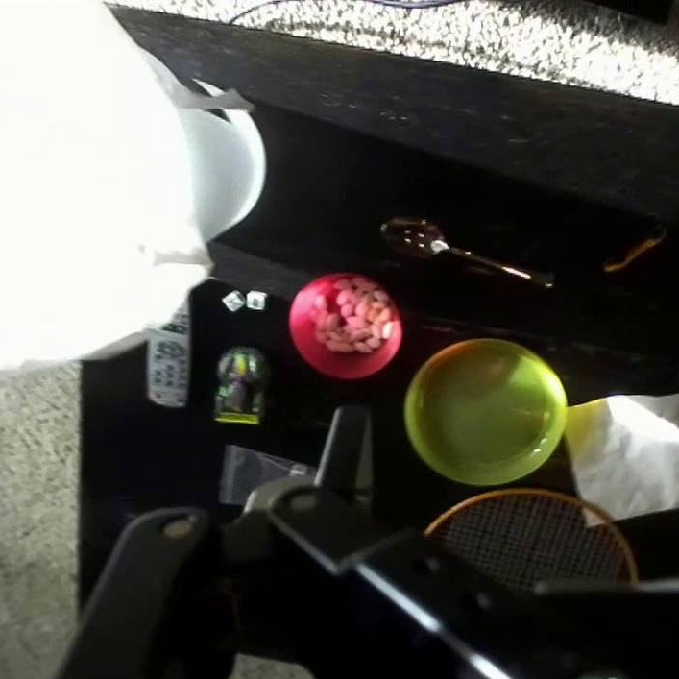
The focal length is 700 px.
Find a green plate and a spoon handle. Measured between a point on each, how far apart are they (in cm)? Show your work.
Green plate: at (486, 392), depth ≈ 81.1 cm
Spoon handle: at (542, 277), depth ≈ 77.8 cm
Offset across the image ≈ 14.2 cm
Depth offset = 81.1 - 77.8 = 3.3 cm
Distance = √(offset across the image² + depth offset²) = √(14.2² + 3.3²) = 14.6 cm
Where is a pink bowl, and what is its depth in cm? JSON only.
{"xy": [350, 366], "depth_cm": 79.0}
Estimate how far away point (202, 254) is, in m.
0.49
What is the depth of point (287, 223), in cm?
78.2
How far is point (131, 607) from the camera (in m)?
0.09
